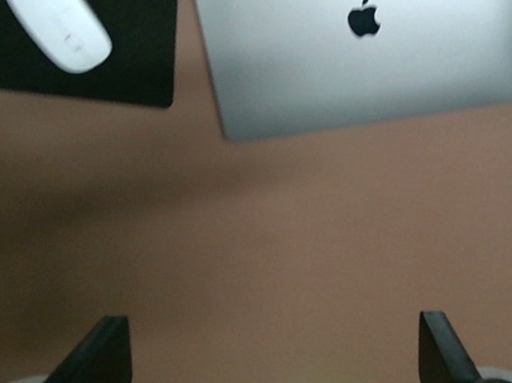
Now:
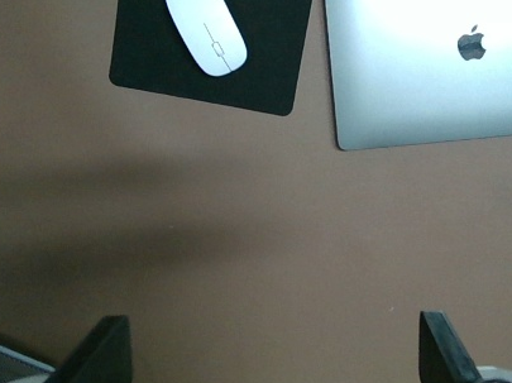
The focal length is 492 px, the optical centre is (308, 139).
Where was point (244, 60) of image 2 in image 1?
[109, 51]
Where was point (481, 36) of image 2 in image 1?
[373, 9]
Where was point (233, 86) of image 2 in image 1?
[100, 81]
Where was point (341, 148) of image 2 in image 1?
[231, 140]
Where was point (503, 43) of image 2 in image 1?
[400, 15]
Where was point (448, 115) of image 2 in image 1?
[344, 98]
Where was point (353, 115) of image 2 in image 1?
[239, 105]
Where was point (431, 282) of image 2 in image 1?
[341, 268]
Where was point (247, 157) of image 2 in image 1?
[129, 155]
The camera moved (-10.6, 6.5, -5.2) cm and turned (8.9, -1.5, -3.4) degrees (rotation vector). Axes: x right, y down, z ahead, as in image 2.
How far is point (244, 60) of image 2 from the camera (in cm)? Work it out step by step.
In image 1: (109, 51)
Lens distortion: small
With the camera's turn undone = (109, 51) rotated by (-8.9, 1.5, 3.4) degrees = (130, 118)
Parallax in x = 130 - 244 = -114 px
Pixels from centre = 130 - 308 = -178 px
Depth = (focal length · move right - pixels from centre · move ahead) / parallax = (492 · (-10.6) - (-178) · (-5.2)) / (-114) = (-5215.2 - 925.6) / (-114) = -6140.8 / (-114) = 53.9 cm
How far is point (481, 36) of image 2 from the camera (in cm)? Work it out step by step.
In image 1: (373, 9)
Lens distortion: small
With the camera's turn undone = (373, 9) rotated by (-8.9, 1.5, 3.4) degrees = (389, 92)
Parallax in x = 389 - 481 = -92 px
Pixels from centre = 389 - 308 = 81 px
Depth = (focal length · move right - pixels from centre · move ahead) / parallax = (492 · (-10.6) - 81 · (-5.2)) / (-92) = (-5215.2 - (-421.2)) / (-92) = -4794 / (-92) = 52.1 cm
